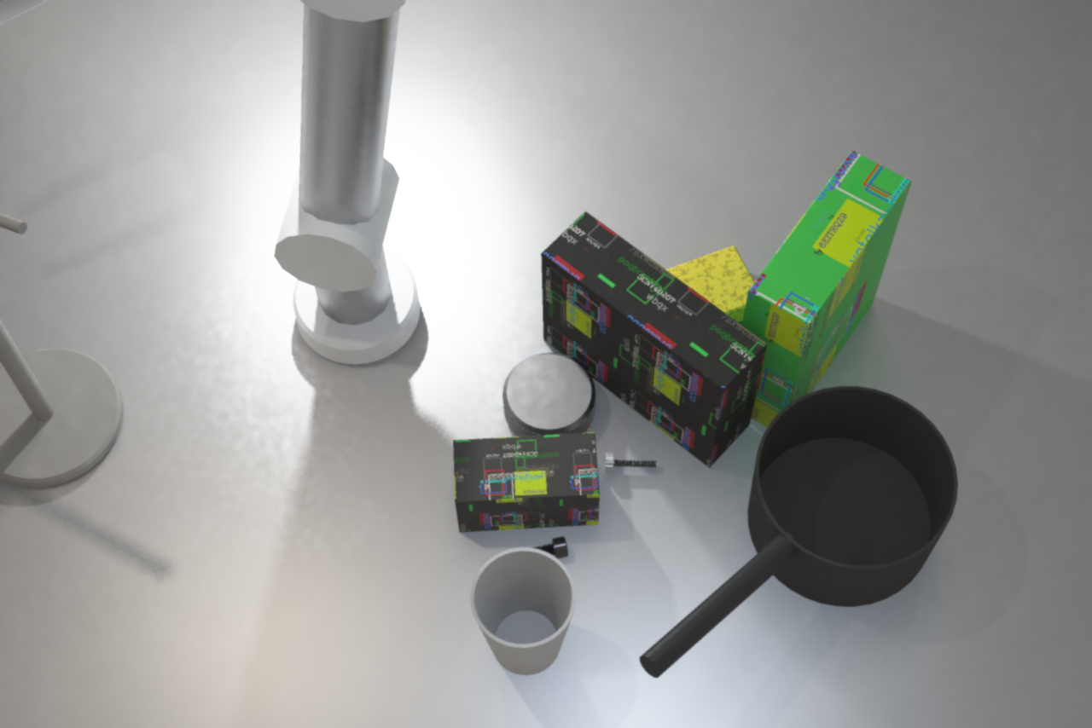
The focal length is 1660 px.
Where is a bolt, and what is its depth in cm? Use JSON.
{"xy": [625, 463], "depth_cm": 149.3}
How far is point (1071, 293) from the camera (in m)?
1.587
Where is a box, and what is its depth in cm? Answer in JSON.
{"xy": [822, 280], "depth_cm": 135.7}
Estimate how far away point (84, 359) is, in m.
1.549
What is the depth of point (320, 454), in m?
1.514
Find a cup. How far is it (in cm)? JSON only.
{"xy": [524, 608], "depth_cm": 143.2}
